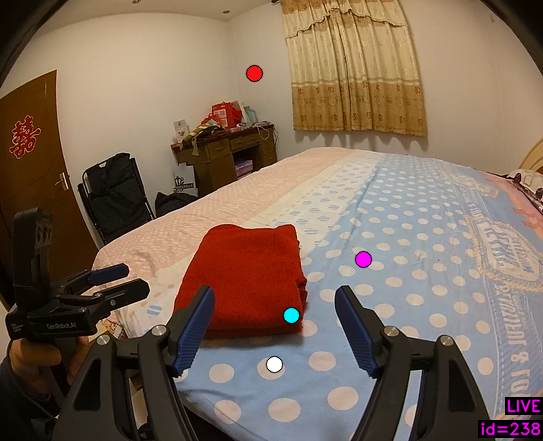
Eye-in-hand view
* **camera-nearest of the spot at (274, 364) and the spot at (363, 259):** the spot at (274, 364)
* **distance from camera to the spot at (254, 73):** 2.30 m
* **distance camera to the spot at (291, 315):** 0.22 m
